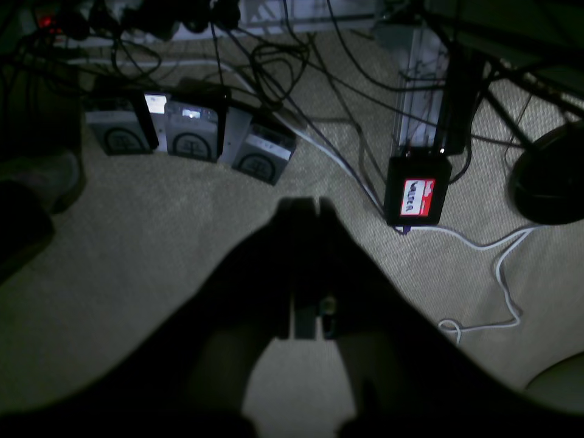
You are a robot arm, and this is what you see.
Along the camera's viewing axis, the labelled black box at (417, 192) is 571 millimeters out.
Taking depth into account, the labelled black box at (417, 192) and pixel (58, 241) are 788 millimeters apart.
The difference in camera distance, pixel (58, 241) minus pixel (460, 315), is -150 millimeters.
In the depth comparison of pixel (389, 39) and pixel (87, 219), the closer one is pixel (389, 39).
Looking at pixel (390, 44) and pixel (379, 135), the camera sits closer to pixel (390, 44).
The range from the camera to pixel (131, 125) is 571 millimeters.
